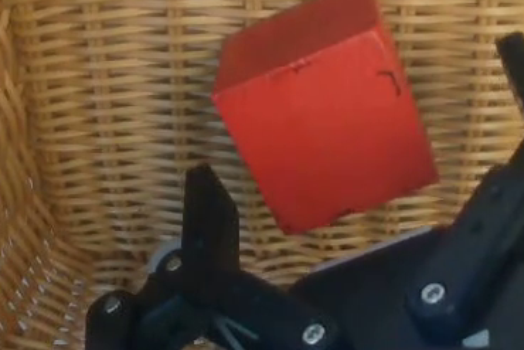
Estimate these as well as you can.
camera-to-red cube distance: 9.4 inches
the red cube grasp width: 2.0 inches
